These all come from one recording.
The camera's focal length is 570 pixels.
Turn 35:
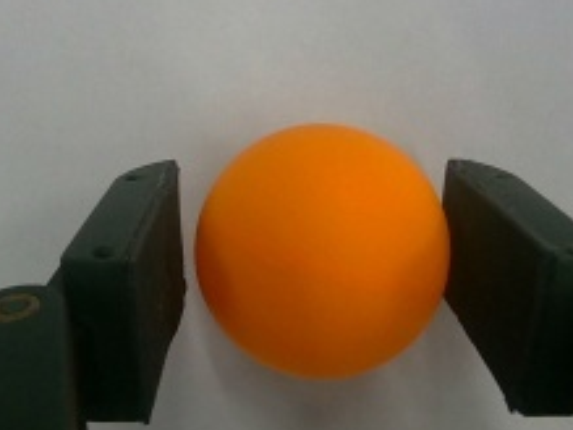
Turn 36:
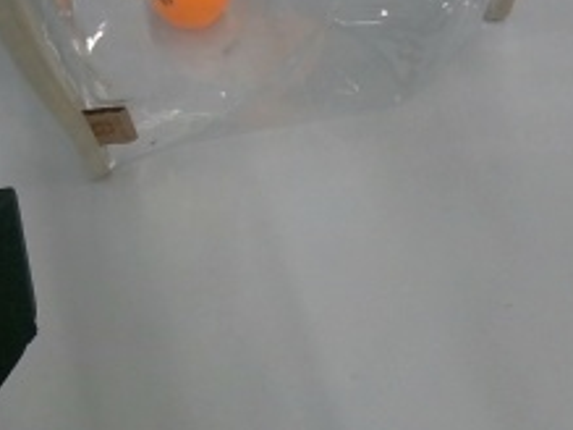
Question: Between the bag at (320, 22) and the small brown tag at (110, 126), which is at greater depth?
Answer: bag

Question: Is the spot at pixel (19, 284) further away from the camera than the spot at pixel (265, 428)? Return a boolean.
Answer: False

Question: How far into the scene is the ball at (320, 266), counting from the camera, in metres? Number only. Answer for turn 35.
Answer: 0.078

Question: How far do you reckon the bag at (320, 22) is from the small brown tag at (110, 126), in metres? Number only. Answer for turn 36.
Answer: 0.128

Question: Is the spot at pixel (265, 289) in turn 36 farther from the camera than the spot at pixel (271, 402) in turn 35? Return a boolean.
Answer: True

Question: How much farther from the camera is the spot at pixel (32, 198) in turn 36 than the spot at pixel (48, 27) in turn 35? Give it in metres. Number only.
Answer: 0.162

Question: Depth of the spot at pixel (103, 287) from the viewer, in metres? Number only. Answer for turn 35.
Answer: 0.069

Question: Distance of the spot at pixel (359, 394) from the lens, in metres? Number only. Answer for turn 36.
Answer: 0.258

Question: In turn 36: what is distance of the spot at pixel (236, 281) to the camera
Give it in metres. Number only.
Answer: 0.268

